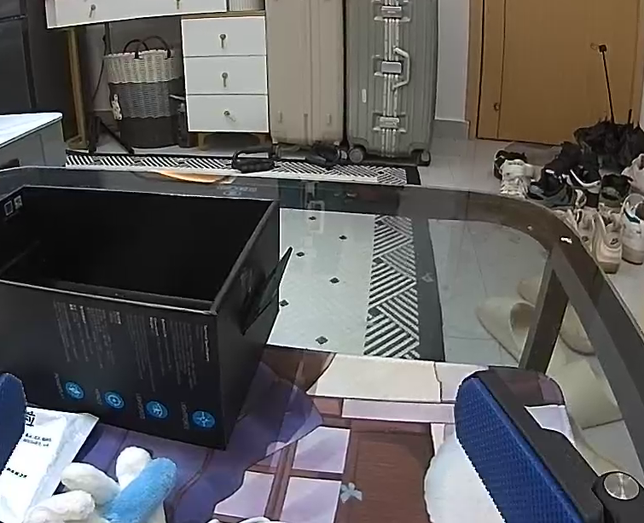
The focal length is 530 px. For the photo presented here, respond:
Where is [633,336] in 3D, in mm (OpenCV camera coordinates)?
(216, 53, 312)

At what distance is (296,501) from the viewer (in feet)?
0.66

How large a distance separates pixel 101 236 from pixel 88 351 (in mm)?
126

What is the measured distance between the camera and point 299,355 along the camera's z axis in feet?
0.94

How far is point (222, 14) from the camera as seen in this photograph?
1.84m

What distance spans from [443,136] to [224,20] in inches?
45.01

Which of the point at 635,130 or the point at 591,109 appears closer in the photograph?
the point at 635,130

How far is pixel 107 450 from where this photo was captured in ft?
0.70

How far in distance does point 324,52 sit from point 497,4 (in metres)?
0.93

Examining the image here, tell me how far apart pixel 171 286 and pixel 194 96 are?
1.87 m

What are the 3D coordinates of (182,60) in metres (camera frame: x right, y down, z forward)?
(-0.575, -0.851, 2.041)

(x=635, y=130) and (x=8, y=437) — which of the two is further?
(x=635, y=130)

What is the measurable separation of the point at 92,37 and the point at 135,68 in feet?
1.72

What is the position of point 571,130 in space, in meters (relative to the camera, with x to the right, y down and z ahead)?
(1.244, -0.613, 2.315)

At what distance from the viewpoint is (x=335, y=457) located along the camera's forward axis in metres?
0.22

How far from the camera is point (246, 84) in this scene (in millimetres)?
1967

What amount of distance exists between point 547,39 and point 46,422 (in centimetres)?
252.5

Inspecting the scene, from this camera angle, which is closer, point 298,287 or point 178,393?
point 178,393

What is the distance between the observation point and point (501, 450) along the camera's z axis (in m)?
0.09

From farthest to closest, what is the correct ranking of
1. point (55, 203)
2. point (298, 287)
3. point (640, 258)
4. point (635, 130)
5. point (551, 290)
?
point (635, 130)
point (640, 258)
point (298, 287)
point (551, 290)
point (55, 203)

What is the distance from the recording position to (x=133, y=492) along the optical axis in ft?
0.54

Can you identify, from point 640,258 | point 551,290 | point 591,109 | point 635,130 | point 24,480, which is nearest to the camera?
point 24,480

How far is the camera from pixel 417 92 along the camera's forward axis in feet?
6.16
